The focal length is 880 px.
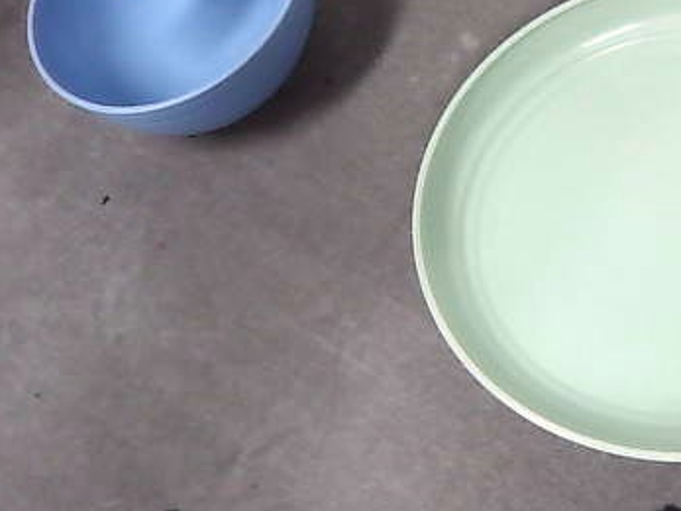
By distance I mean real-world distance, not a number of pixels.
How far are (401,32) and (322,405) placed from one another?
18.3 centimetres

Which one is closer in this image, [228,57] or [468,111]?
[468,111]

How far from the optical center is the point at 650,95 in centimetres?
36.9

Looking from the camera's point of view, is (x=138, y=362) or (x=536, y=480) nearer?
(x=536, y=480)

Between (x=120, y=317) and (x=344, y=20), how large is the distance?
177 millimetres

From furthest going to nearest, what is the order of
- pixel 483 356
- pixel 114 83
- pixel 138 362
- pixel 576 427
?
pixel 114 83
pixel 138 362
pixel 483 356
pixel 576 427

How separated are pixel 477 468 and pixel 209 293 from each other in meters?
0.147

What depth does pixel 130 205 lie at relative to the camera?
0.438 meters

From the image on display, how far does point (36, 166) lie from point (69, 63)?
7.1cm

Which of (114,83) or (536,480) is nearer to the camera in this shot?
(536,480)

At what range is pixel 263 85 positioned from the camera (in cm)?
39.4

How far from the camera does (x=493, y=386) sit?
1.061 feet

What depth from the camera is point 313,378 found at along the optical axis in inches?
14.49

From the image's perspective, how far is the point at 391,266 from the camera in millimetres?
378

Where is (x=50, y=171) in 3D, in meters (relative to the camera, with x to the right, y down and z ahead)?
(-0.144, -0.041, 0.463)

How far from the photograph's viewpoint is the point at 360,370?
1.191 feet

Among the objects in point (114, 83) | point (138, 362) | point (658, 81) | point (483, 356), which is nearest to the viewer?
point (483, 356)

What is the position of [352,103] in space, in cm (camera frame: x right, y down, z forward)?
(0.6, -7.1, 42.0)

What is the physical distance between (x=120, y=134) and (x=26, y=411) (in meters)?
0.143

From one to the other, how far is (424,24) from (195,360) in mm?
188

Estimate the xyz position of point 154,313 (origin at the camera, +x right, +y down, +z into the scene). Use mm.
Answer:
(-84, 27, 407)

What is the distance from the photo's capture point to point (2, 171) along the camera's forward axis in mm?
474

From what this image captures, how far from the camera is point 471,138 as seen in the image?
377mm
